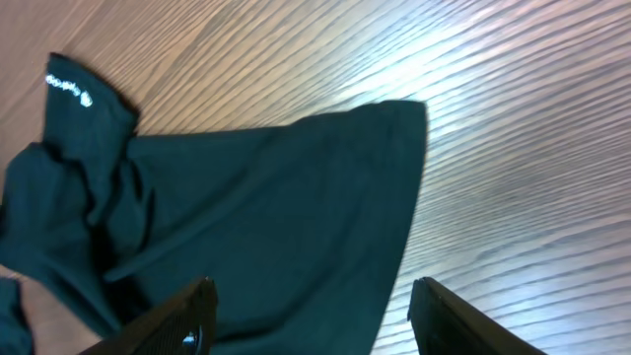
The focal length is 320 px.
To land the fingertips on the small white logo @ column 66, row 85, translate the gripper 298 mm to the left, 13 mm up and 317 mm forward.
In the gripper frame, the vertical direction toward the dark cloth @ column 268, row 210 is down.
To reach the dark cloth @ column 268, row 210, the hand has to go left.
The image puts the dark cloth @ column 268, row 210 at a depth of 312 mm.
